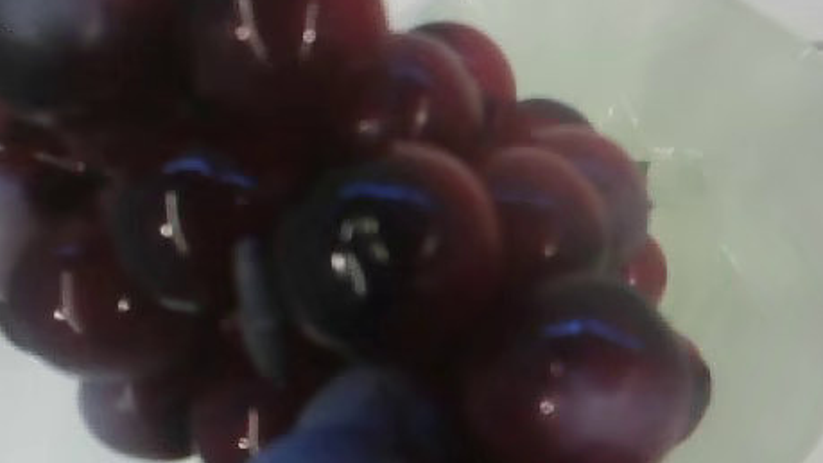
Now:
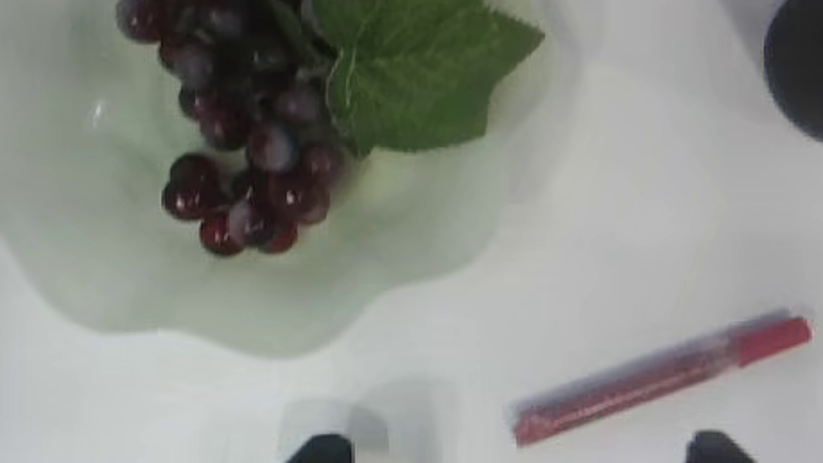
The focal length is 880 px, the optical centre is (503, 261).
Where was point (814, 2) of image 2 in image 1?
out of view
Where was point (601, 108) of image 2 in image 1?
out of view
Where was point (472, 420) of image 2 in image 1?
out of view
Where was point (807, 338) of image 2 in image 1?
out of view
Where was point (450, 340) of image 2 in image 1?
out of view
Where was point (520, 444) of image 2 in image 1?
out of view
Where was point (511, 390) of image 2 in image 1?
out of view
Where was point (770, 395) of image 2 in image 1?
out of view
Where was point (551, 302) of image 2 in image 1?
out of view
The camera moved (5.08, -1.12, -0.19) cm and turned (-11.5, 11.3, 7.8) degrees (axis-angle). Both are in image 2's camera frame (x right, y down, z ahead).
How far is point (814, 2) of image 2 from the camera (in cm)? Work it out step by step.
Same point in image 1: out of view, so can't triangulate
Depth by eye ≈ 33.6 cm
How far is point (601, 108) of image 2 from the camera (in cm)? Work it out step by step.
Same point in image 1: out of view, so can't triangulate
Depth by eye ≈ 38.1 cm
